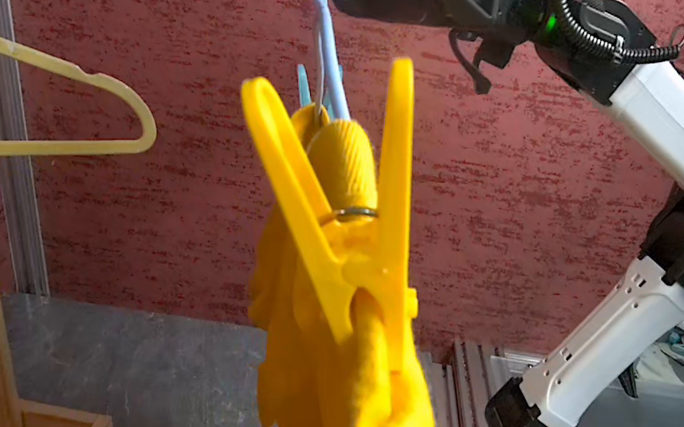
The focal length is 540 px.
depth reading for the spot at pixel (67,191) ... 0.904 m.
camera depth of the spot at pixel (228,31) ... 0.788 m.
range to the spot at pixel (364,287) ... 0.089 m.
3D dist the spot at pixel (215,90) to the spot at pixel (31,244) ... 0.401 m.
the spot at pixel (546,184) depth (from camera) ... 0.810 m.
the spot at pixel (516,21) depth value ... 0.377 m.
depth reading for the spot at pixel (215,90) ... 0.819 m.
